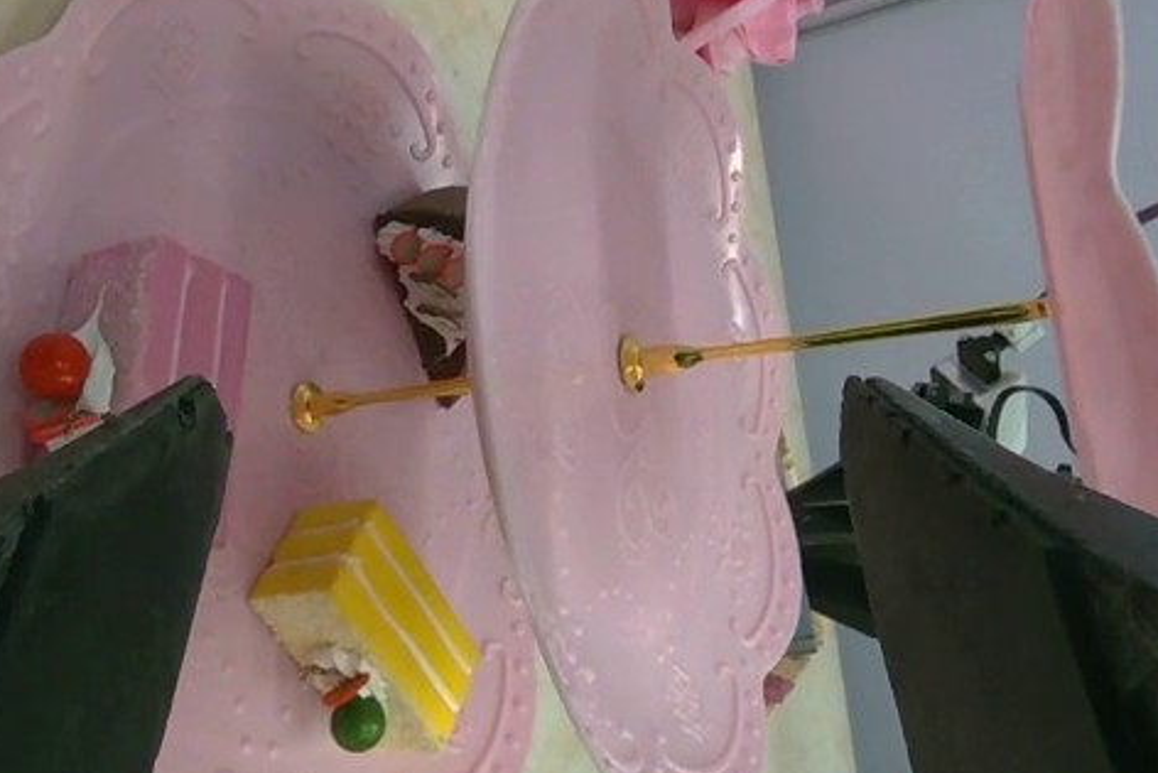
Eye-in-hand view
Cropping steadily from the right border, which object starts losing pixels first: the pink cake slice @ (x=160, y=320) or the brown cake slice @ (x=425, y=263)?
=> The brown cake slice
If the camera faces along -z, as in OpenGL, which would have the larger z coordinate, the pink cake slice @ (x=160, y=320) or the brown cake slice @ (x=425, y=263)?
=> The pink cake slice
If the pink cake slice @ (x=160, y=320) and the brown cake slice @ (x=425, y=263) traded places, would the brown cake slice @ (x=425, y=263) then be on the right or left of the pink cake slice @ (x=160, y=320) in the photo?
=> Left
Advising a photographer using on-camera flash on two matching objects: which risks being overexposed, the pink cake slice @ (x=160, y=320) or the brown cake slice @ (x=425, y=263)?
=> The pink cake slice
